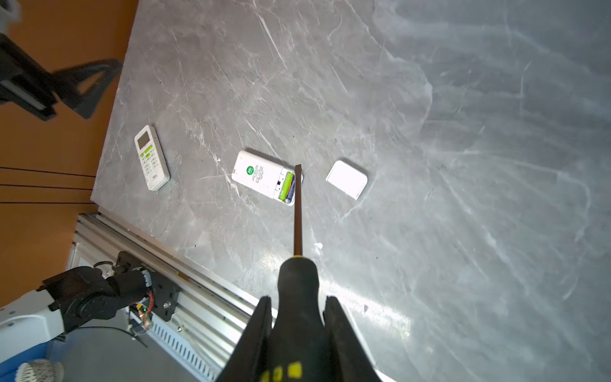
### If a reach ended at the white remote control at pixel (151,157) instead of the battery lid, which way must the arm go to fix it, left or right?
Right

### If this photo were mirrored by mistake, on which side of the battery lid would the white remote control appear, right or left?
Right

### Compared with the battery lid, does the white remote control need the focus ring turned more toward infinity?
Yes

